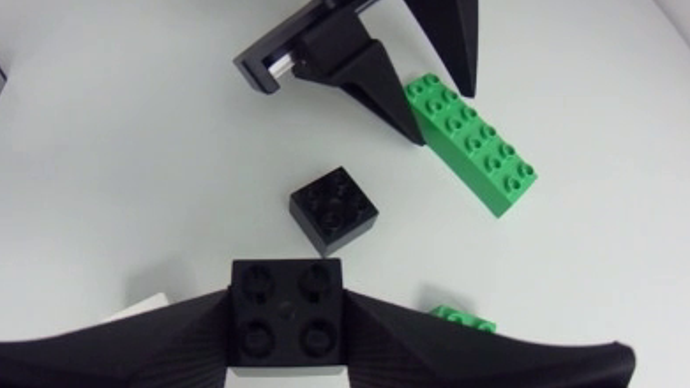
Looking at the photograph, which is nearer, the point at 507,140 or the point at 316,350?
the point at 316,350

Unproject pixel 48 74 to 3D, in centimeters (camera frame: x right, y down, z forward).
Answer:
(-21.9, -9.2, 23.2)

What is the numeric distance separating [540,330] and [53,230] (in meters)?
0.277

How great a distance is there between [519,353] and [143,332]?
5.9 cm

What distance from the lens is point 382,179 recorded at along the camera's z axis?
0.227 m

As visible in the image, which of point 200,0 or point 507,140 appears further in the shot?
point 200,0

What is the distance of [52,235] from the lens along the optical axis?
178 millimetres

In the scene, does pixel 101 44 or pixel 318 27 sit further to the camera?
pixel 101 44

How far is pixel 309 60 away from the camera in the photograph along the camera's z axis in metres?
0.170

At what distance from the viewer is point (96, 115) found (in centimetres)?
22.0

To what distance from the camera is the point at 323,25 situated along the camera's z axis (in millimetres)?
161

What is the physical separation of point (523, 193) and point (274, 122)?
0.152 meters

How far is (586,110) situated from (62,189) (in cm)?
38.9

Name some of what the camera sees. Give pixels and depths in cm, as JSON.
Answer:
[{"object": "small black brick", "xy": [285, 290], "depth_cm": 10.7}]

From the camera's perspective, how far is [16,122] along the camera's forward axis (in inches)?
8.20

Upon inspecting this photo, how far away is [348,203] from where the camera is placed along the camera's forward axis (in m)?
0.193

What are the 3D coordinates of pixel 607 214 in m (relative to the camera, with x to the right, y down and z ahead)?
(0.189, 0.014, 0.243)

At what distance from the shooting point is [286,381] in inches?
6.60
